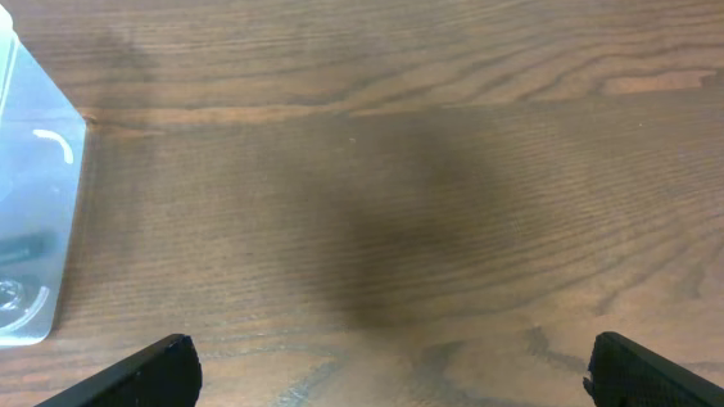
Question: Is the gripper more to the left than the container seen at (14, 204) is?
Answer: nope

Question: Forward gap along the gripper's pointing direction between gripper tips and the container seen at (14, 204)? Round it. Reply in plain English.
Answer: The approach depth from the fingertips to the container seen at (14, 204) is about 7 in.

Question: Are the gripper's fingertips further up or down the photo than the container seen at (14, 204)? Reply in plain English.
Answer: In the photo, the gripper's fingertips appear further down.

